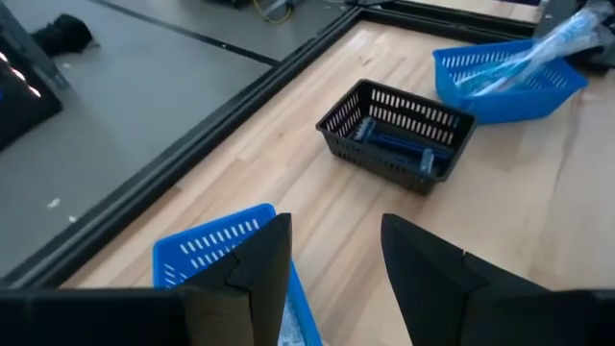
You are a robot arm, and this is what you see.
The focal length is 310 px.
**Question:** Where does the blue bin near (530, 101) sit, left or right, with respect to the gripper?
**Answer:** right

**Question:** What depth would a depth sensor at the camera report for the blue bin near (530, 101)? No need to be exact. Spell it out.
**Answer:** thirty-eight centimetres

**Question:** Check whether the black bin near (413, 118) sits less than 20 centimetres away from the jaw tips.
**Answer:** no

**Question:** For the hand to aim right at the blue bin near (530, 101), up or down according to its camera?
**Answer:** up

